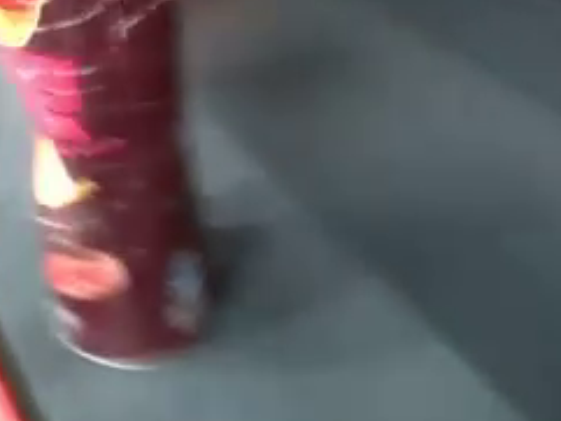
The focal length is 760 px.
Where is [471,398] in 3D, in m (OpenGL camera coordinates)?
(0.068, -0.067, -0.278)

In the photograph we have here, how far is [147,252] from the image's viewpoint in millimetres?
260

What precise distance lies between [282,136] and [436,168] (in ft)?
0.244

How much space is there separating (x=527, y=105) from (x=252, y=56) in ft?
0.478

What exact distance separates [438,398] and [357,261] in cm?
6.8

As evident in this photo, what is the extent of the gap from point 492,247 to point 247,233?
103mm

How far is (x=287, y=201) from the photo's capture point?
1.129ft

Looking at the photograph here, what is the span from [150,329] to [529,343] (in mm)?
143

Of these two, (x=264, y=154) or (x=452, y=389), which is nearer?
(x=452, y=389)

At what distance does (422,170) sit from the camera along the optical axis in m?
0.359

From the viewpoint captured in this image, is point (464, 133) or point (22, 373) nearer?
point (22, 373)

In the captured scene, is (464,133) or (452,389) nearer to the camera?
(452,389)

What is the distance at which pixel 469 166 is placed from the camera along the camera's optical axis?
1.184 ft

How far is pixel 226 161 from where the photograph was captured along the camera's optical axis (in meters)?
0.360

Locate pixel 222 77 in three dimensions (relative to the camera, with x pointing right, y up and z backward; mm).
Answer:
(-32, 71, -406)

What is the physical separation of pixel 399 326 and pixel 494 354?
36mm

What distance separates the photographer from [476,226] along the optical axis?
1.106 feet

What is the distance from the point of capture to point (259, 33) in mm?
437

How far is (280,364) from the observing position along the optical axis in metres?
0.286

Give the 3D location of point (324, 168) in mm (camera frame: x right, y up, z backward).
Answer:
(20, 20, -359)

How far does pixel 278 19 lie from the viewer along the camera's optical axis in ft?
1.467
